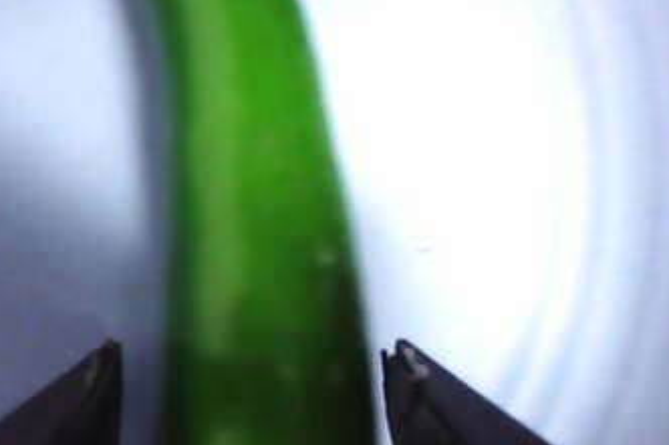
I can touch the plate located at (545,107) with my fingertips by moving 64 millimeters to the right, 18 millimeters up and 81 millimeters forward.
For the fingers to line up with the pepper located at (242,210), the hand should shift 3 millimeters to the left.
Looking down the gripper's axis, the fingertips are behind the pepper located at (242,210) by 55 millimeters.
